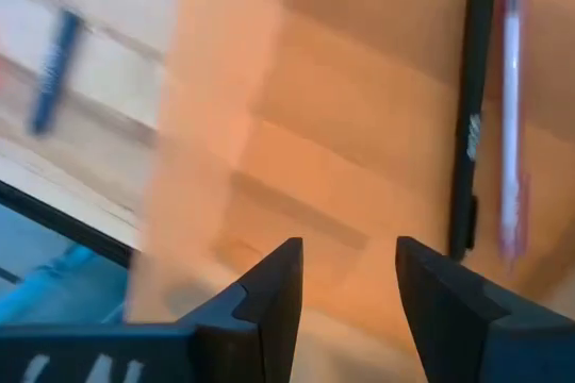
If this photo were printed on thin paper and viewed from the printed side, on which side would the pink-and-white stick near (511, 160) be: right or left?
Answer: right
Is there more horizontal room between the black pen near (469, 138) and the left edge of the photo than between it and the right edge?
Answer: yes
